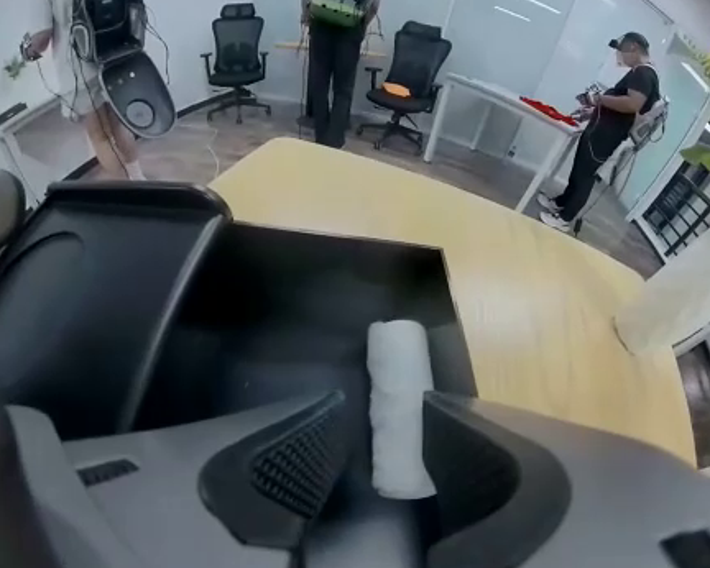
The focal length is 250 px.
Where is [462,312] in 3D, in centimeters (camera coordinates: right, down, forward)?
(7.9, 2.2, 17.2)

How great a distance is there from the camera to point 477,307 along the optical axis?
0.177 m

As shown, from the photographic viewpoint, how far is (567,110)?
5.329 ft

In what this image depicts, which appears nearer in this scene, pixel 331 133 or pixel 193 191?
pixel 193 191

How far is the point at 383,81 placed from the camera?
1.980 m

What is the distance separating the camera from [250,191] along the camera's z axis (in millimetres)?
221

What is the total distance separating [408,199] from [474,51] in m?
2.690

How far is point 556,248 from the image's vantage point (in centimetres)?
23.4

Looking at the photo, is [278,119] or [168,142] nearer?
[168,142]

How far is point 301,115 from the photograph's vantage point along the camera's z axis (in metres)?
2.237

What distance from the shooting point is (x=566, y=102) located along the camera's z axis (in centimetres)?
157.7

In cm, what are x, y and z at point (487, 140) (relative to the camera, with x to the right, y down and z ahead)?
(137.3, -153.5, 217.2)

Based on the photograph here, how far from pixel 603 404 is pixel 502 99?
5.937 feet

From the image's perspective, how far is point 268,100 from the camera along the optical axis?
2.499 m

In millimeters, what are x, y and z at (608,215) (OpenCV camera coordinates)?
(2980, -798, 2000)

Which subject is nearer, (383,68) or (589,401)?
(589,401)

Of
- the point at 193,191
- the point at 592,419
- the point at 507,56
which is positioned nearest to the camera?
the point at 193,191

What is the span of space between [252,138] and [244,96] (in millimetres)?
1077

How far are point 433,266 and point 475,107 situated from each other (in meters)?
2.804

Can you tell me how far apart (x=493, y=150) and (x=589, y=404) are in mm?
2901

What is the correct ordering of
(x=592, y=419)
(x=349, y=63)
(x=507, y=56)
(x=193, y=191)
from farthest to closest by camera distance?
(x=507, y=56) > (x=349, y=63) > (x=592, y=419) > (x=193, y=191)

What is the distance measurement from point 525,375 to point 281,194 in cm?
25.2

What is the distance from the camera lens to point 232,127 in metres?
1.956
